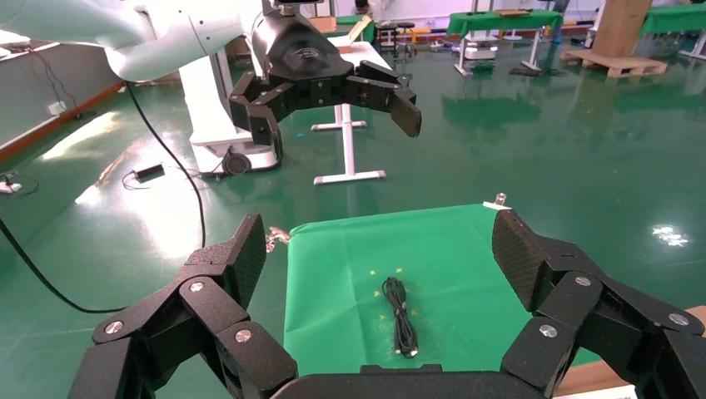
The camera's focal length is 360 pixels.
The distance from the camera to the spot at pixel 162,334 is 9cm.
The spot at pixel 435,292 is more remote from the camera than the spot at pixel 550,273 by 65cm.
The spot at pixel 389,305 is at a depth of 73cm.
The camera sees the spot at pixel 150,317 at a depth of 9cm.
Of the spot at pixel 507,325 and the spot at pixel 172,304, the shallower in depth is the spot at pixel 172,304.
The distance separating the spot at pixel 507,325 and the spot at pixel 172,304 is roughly 70cm.
